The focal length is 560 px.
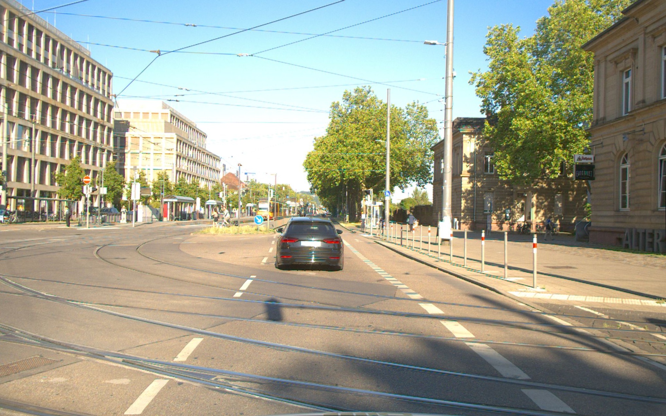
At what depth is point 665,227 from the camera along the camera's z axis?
22741mm

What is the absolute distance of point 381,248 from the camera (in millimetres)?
27873

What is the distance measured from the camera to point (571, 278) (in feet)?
44.4

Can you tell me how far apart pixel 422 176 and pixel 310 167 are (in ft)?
52.2

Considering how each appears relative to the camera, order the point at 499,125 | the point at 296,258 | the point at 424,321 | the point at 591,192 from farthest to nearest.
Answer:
the point at 499,125
the point at 591,192
the point at 296,258
the point at 424,321

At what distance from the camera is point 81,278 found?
1237 cm

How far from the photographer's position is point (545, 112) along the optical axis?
5061cm

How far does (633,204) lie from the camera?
26047 mm

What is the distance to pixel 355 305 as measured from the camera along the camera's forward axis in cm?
936

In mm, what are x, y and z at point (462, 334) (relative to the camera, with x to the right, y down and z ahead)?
(1590, 1591, 7201)

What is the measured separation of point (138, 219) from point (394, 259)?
45006 mm

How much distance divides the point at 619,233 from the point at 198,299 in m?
23.6

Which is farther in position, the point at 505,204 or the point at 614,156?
the point at 505,204

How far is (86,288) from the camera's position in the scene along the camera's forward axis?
1073cm

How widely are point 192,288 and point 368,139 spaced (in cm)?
6504

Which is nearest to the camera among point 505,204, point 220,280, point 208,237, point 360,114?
point 220,280

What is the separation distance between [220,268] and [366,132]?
59308 mm

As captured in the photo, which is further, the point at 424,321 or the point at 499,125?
the point at 499,125

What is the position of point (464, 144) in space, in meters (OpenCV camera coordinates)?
(12.97, -5.95, 57.52)

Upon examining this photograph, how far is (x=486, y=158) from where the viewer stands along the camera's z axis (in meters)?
62.2

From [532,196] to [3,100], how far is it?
59813 millimetres

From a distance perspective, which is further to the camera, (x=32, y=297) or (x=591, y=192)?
(x=591, y=192)

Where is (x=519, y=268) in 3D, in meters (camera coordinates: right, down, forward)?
(5.20, 1.76, 16.07)
